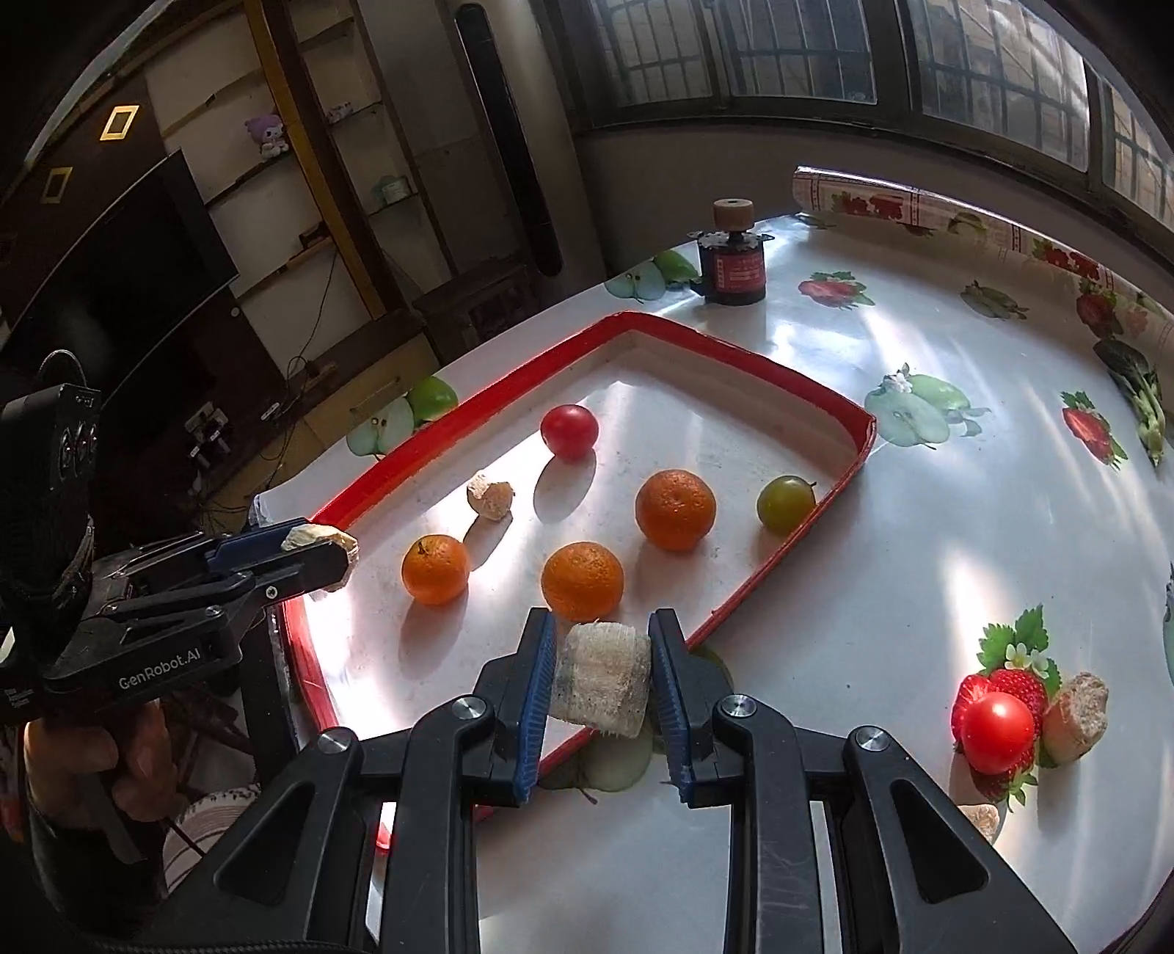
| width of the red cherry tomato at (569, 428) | 3 centimeters. |
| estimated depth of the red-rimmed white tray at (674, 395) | 28 centimeters. |
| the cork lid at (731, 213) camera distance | 30 centimeters. |
